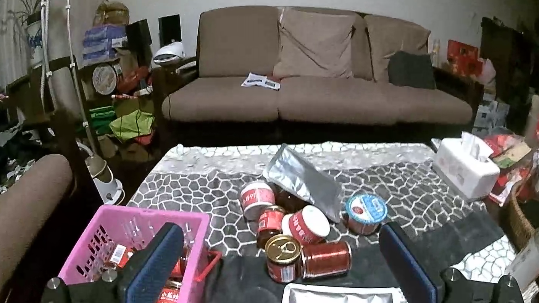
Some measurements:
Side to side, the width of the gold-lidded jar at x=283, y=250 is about 1.8in.
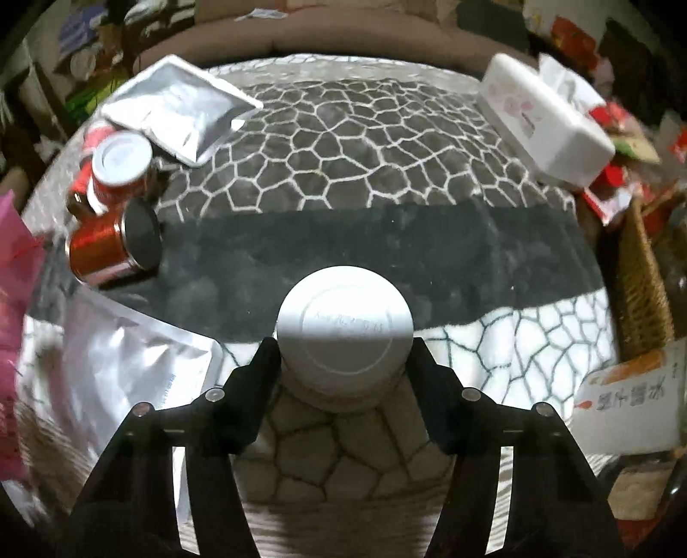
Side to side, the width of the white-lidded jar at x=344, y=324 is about 2.2in.
